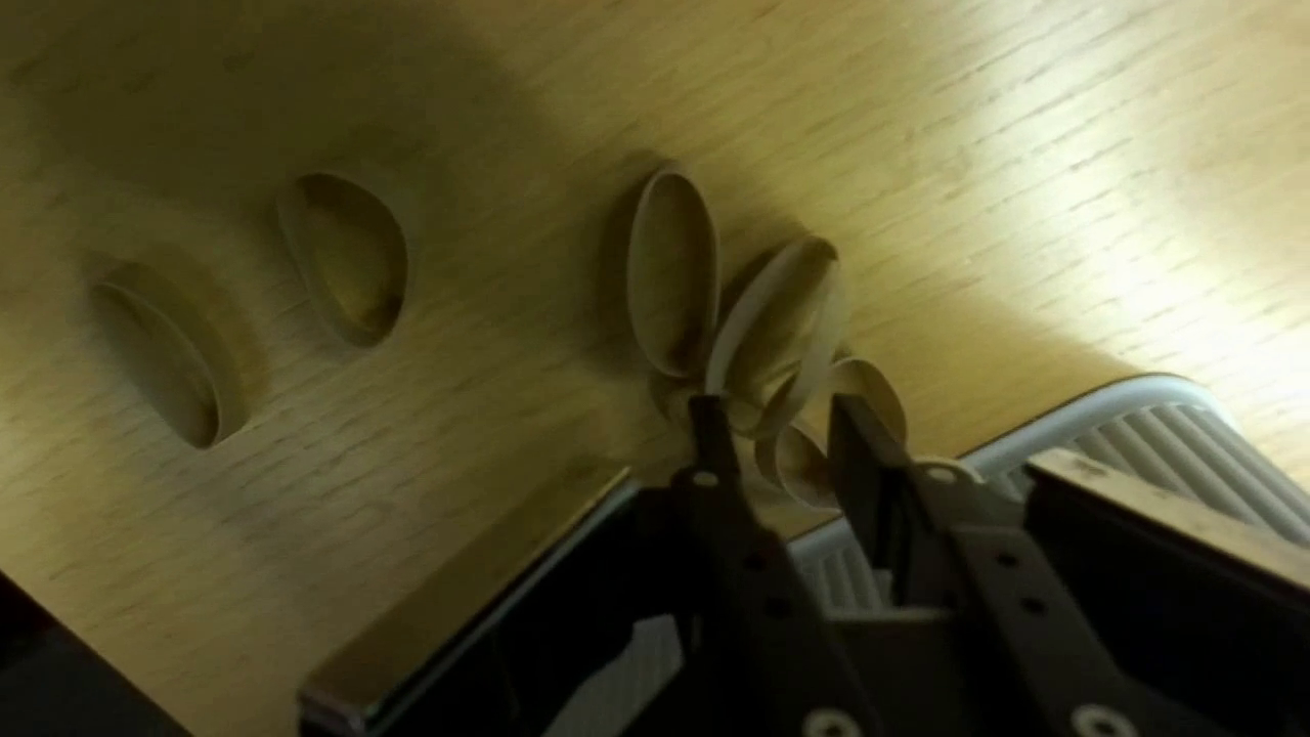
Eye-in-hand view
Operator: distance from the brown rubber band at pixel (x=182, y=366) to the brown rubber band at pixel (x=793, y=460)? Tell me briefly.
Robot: Looks like 18.4 centimeters.
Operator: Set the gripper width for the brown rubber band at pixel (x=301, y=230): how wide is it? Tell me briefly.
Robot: 3.1 centimeters or so.
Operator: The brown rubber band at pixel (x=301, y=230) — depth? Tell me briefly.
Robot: I'd say 20.3 centimeters.
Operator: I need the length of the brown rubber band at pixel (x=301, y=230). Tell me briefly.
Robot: I'd guess 4.8 centimeters.
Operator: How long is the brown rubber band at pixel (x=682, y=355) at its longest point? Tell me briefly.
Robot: That's around 6.0 centimeters.
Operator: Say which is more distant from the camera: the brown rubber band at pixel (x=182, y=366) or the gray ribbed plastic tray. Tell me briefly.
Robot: It's the brown rubber band.
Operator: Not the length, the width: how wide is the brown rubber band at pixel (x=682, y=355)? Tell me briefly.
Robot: I'd put it at 2.5 centimeters.
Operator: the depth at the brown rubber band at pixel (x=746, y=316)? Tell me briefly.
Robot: 20.6 centimeters, roughly.
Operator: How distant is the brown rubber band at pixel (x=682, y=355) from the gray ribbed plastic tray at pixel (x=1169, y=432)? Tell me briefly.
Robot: I'd say 12.5 centimeters.
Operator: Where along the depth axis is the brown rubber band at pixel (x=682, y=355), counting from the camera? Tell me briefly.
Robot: It's 21.3 centimeters away.
